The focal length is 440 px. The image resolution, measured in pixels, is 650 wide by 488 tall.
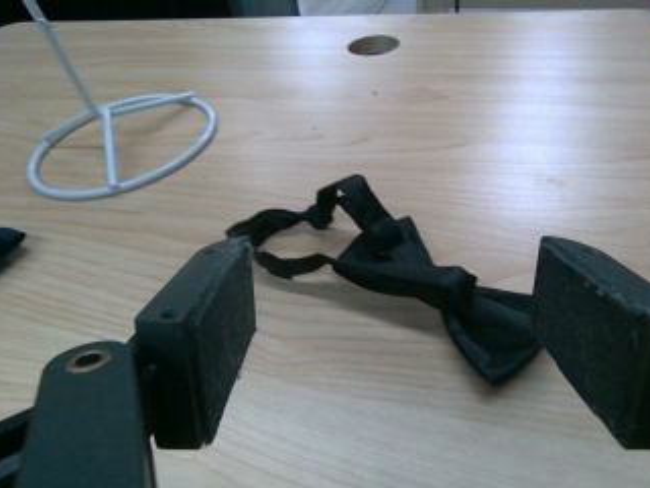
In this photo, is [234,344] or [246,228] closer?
[234,344]

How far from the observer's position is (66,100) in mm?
422

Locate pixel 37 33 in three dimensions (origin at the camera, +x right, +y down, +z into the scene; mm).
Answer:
(-371, -274, 600)

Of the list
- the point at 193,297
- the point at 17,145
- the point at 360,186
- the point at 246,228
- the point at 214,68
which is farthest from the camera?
the point at 214,68

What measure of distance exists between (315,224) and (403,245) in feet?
0.18

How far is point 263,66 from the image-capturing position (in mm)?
415

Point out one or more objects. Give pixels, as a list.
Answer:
- tie [407,275]

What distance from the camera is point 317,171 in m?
0.28

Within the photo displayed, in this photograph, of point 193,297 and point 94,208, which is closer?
point 193,297

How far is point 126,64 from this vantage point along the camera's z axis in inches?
18.40

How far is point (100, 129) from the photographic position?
36.8cm

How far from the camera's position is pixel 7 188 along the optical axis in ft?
1.06

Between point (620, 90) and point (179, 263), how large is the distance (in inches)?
12.38

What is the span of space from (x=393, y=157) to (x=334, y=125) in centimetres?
6.2

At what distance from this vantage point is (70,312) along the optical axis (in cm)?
22.8

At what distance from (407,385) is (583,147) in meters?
0.19

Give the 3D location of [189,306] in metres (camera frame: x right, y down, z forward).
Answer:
(-0.021, 0.010, 0.072)

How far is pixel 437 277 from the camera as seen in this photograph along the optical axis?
176 mm
